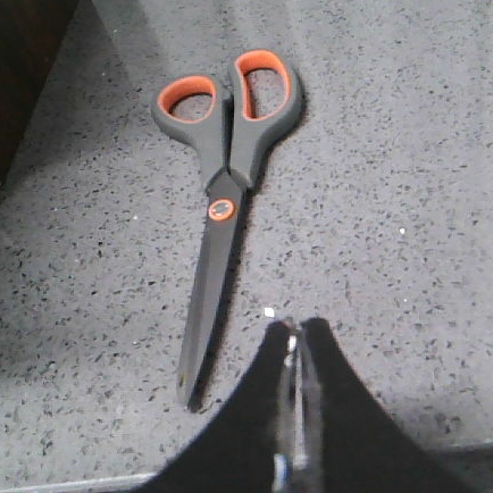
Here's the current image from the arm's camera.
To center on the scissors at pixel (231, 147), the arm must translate left.
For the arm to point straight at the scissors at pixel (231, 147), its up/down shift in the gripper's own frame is 5mm up.
